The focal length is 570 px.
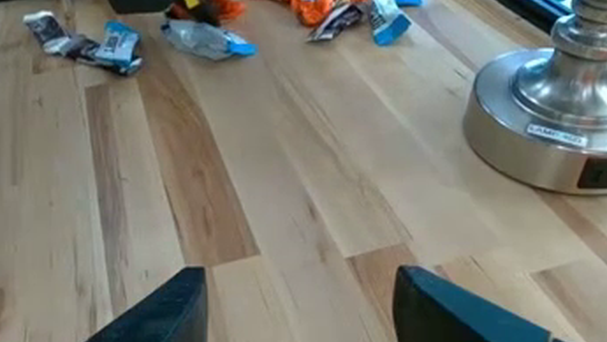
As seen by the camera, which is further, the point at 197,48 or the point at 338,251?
the point at 197,48

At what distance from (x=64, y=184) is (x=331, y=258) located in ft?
0.622

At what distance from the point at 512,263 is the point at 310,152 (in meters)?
0.151

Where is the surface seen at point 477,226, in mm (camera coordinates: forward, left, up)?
(350, -104, -34)

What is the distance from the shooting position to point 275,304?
303 millimetres

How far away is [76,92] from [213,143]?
0.145 m

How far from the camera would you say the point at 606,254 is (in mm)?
332

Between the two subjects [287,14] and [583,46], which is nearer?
[583,46]

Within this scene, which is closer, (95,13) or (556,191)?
(556,191)

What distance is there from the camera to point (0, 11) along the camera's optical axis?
1.940 ft

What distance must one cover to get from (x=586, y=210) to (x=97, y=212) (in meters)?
0.304

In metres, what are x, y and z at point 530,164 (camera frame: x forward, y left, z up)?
(0.370, -0.141, 0.003)

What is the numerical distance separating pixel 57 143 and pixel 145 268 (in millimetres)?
150

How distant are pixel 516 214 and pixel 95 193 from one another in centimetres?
26.8

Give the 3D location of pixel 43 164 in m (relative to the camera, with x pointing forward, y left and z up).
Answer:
(0.393, 0.186, 0.005)

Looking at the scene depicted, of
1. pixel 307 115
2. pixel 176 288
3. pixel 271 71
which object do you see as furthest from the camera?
pixel 271 71

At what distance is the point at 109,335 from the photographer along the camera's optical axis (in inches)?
2.87

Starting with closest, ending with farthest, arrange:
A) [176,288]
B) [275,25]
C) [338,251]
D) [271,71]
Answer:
[176,288] < [338,251] < [271,71] < [275,25]

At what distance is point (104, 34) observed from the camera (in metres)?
0.546

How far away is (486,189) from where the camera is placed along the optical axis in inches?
14.79

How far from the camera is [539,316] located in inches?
11.81

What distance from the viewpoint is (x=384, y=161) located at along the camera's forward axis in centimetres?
39.8

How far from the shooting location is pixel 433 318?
3.44 inches
